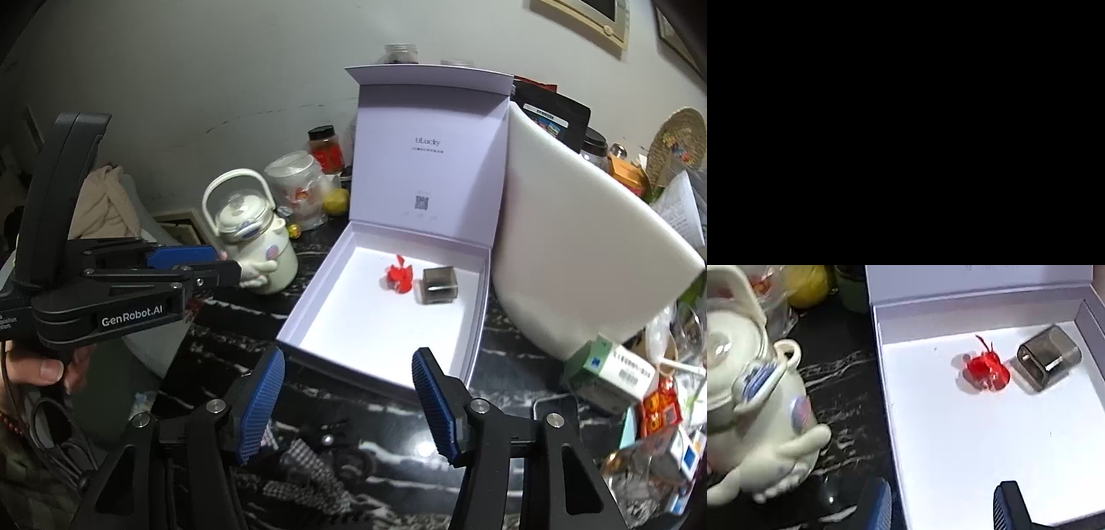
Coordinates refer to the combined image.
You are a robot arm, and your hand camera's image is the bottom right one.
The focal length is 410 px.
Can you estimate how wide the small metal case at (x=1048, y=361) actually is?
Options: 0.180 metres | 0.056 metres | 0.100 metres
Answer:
0.056 metres
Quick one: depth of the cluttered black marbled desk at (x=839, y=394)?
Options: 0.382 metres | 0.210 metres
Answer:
0.382 metres
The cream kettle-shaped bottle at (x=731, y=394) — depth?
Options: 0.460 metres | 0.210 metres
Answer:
0.210 metres
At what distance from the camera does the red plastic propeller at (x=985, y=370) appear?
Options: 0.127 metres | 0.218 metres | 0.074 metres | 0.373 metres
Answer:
0.373 metres
